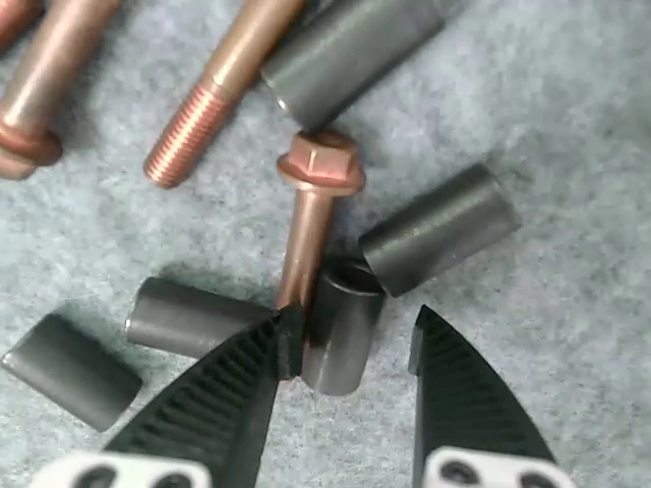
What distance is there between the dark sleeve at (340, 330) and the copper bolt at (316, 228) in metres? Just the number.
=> 0.028
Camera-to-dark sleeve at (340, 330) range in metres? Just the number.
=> 0.116
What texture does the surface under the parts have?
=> It has a mottled grey, felt-like texture.
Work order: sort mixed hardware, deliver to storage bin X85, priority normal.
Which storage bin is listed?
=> The work order lists storage bin X85.
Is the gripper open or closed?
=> It is open.
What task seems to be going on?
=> Picking or sorting metal parts.
